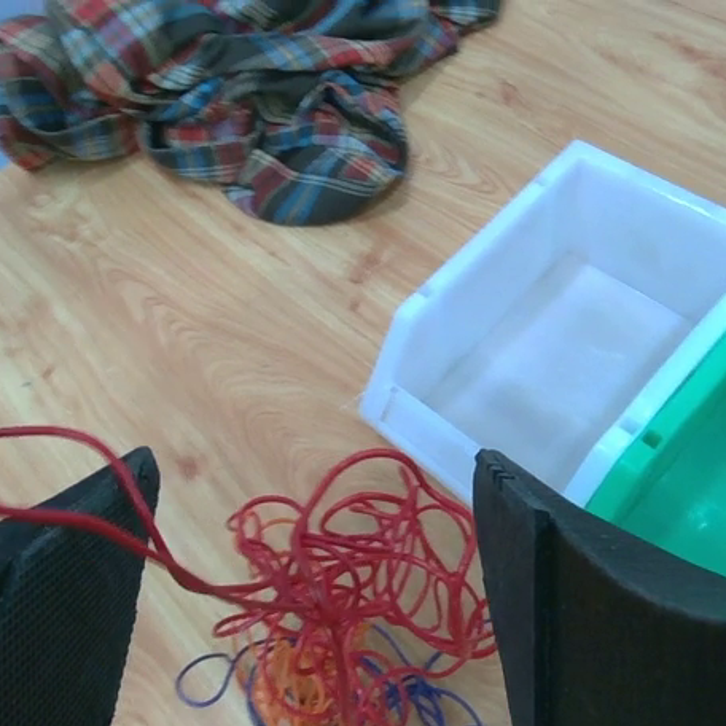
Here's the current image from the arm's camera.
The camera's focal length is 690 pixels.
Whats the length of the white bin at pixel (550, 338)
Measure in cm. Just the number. 18.4
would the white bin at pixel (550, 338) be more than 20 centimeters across no
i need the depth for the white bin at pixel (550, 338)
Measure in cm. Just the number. 39.2
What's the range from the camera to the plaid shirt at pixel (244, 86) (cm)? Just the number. 46.3
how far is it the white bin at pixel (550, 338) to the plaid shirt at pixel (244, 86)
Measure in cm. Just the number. 26.5
